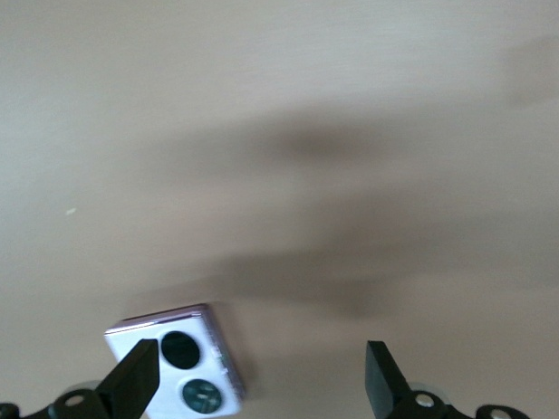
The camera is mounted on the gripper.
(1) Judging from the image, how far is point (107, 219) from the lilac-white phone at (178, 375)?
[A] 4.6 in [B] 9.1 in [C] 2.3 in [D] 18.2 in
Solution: A
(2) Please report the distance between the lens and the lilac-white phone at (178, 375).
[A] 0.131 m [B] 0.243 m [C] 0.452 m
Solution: B
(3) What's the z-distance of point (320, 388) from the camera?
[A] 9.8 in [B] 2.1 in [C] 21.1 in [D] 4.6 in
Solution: A
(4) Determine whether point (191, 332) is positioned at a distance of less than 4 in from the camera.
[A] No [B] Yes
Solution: A
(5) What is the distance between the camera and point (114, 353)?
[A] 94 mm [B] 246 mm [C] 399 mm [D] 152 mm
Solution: B
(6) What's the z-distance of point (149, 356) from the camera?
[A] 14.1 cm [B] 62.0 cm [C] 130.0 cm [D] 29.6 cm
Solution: A
